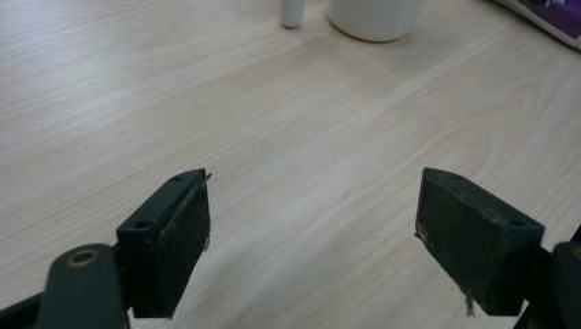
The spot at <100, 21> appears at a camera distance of 21 centimetres.
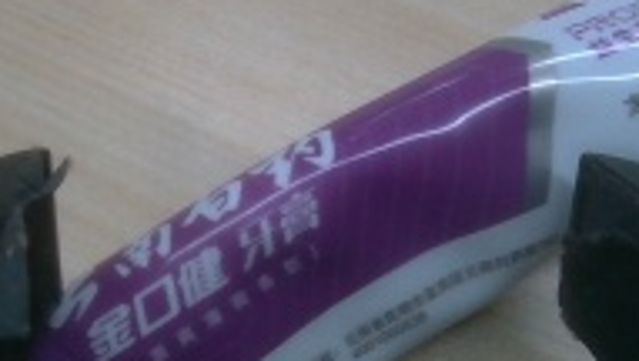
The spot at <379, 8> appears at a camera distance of 14 centimetres.
